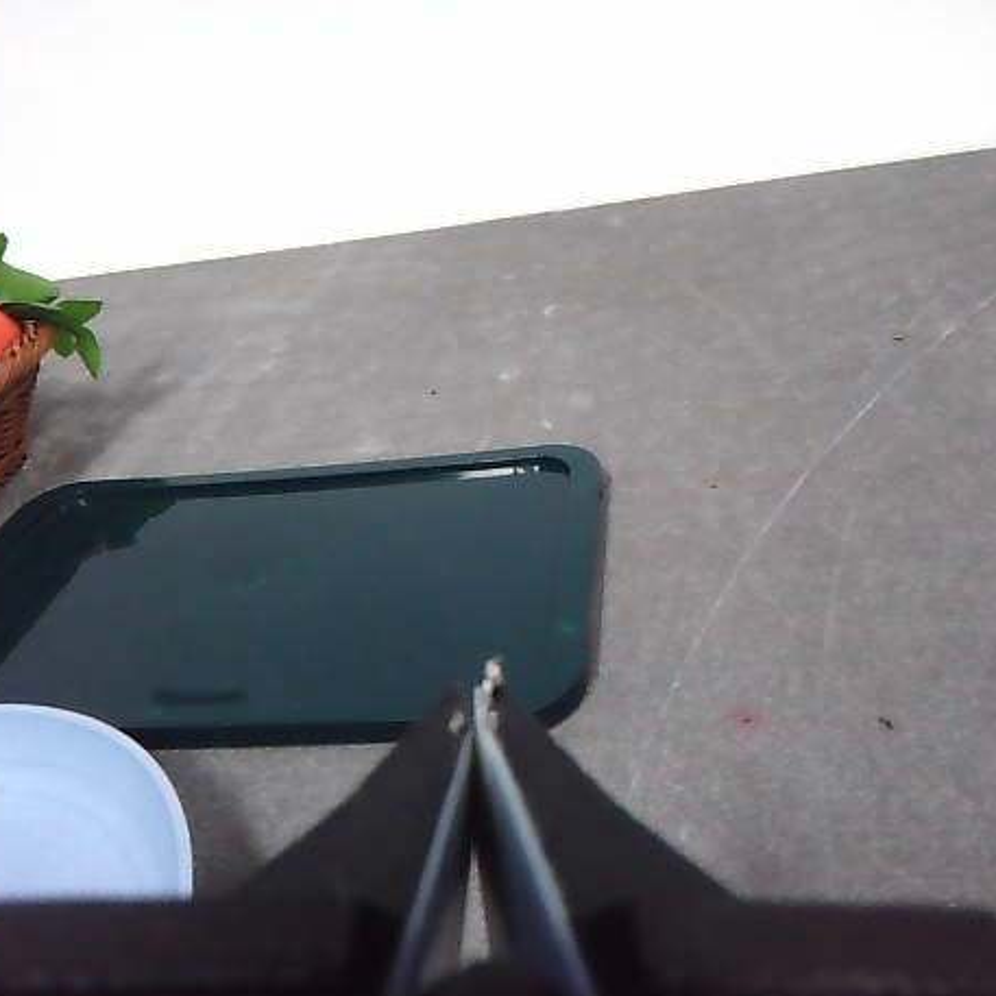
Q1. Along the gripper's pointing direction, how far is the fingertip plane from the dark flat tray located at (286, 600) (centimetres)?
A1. About 22.6 cm along the axis.

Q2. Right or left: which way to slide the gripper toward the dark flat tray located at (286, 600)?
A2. I'd say left.

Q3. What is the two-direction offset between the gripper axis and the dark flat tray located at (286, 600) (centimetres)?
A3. It's 7.1 cm left and 8.8 cm down in the gripper's frame.

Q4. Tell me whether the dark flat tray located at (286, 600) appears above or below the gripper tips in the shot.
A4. The dark flat tray located at (286, 600) appears above the gripper tips in the shot.

